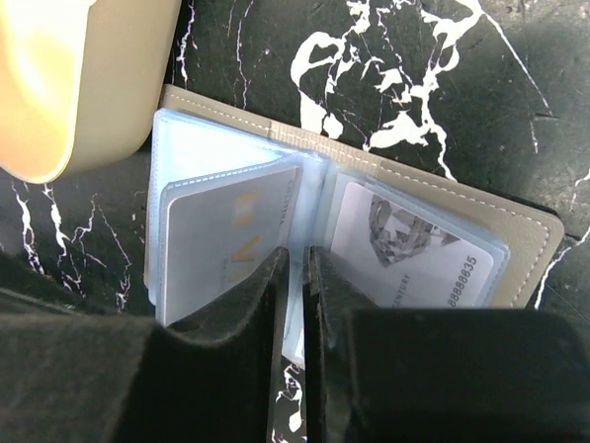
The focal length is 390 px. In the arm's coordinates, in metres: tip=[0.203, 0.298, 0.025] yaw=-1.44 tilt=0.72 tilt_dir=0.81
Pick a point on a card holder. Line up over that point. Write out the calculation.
Card holder: pixel (211, 141)
Going straight down, the gripper lands at: (295, 253)
Offset right in the picture ≈ -0.027 m
Offset up in the picture ≈ 0.042 m
Picture right, in the arm's axes = (cos(yaw), sin(yaw)) = (cos(-1.44), sin(-1.44)) = (0.130, -0.991)
Picture up, in the arm's axes = (-sin(yaw), cos(yaw)) = (0.991, 0.130)
Move = offset right × picture right + offset up × picture up = -0.027 × (0.130, -0.991) + 0.042 × (0.991, 0.130) = (0.038, 0.032) m
New position = tip + move = (0.203, 0.298) + (0.038, 0.032) = (0.241, 0.330) m
Distance to move = √(0.038² + 0.032²) = 0.050 m
Lined up to begin with (within 0.02 m)? 0.050 ≥ 0.02, so no
